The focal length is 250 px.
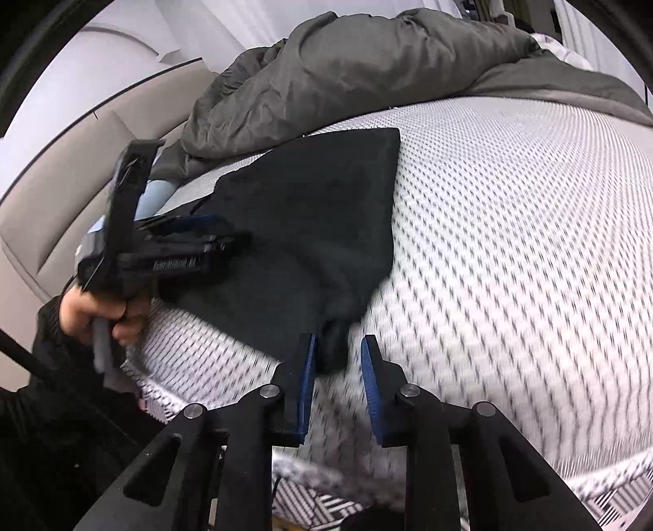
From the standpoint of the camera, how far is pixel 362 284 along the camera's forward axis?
0.158 meters

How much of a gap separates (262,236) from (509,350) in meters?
0.206

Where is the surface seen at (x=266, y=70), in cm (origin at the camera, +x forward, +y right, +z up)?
(55.4, -17.5, 56.3)

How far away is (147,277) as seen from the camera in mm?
159

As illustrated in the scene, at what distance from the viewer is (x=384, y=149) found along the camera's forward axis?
0.250 m

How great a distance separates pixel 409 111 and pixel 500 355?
0.464m

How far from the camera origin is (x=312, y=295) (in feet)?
0.531

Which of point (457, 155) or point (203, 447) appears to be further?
point (457, 155)

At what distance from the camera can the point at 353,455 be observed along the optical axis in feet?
0.336

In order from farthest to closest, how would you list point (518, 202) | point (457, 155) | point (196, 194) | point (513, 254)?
point (196, 194)
point (457, 155)
point (518, 202)
point (513, 254)

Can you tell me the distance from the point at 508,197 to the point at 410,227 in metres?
0.098

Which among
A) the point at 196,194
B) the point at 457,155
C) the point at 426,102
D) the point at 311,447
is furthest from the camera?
the point at 196,194

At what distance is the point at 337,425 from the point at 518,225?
0.609 feet

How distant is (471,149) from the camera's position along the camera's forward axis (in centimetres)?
24.1

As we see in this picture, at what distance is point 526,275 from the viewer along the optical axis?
0.407 feet

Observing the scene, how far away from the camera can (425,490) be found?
3.6 centimetres

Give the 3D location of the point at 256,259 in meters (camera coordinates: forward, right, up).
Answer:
(0.204, -0.057, 0.005)

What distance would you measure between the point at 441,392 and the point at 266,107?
66.9 cm

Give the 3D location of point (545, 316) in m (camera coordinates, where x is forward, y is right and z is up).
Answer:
(0.103, 0.126, -0.027)

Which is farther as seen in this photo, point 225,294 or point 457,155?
point 457,155

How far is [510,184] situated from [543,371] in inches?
6.72

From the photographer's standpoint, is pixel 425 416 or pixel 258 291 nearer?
pixel 425 416

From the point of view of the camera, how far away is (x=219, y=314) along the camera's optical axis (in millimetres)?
192
